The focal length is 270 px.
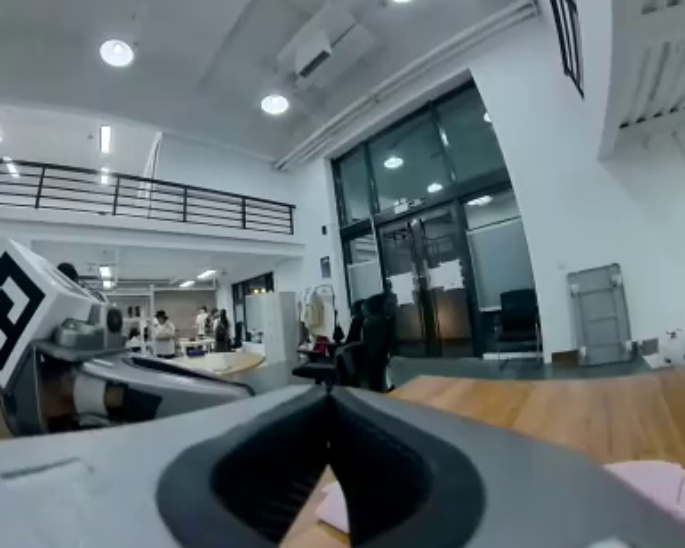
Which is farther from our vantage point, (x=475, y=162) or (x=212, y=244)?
(x=212, y=244)

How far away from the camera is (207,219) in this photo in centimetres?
482.3

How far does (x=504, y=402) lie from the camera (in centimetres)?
70.1

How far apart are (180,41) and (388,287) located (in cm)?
595.7

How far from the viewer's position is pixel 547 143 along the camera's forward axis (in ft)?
9.273

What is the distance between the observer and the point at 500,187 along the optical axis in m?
3.626

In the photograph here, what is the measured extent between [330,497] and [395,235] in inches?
187.37

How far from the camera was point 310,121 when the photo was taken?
5759mm

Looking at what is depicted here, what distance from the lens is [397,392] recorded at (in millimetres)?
970

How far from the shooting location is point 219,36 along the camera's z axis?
3399 millimetres

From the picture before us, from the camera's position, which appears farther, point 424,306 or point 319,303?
point 319,303

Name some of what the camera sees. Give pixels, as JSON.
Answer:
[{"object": "pink garment", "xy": [662, 486]}]

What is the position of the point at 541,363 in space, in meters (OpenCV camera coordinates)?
(2.557, 1.182, 2.950)

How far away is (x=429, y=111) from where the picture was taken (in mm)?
4369

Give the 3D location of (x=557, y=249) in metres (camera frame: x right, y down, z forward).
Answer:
(2.713, -0.265, 2.868)

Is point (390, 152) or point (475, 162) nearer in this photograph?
point (475, 162)

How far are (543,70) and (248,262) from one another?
6629mm

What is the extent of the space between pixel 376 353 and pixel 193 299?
623.5 centimetres
